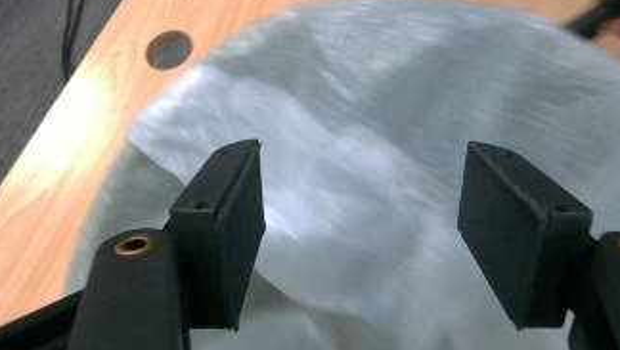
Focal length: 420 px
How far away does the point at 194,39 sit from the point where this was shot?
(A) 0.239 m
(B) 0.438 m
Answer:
(B)
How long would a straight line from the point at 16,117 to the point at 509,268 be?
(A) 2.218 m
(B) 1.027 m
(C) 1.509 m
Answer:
(C)
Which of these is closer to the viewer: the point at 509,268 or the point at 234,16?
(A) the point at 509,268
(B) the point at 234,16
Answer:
(A)
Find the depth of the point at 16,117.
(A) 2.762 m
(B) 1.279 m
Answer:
(B)
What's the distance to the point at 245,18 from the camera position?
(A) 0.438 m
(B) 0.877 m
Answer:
(A)
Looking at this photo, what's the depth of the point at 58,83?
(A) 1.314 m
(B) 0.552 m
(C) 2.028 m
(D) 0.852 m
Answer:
(A)
